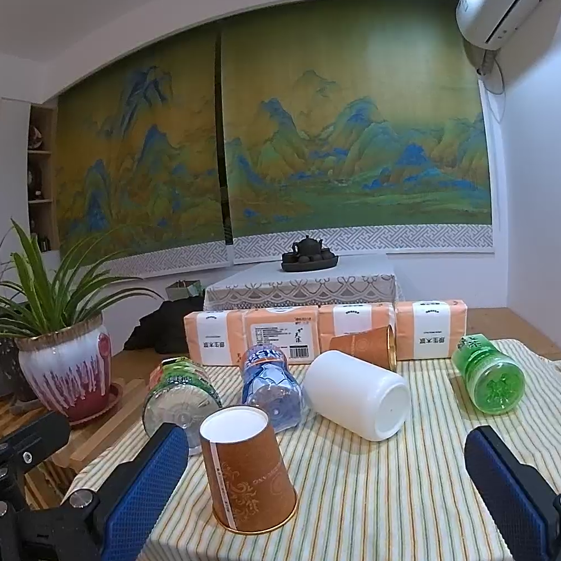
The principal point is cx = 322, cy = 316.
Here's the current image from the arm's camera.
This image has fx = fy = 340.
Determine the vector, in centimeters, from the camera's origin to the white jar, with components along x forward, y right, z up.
(31.8, 2.9, -6.1)
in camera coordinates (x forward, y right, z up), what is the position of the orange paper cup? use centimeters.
(21.9, -5.4, -10.6)
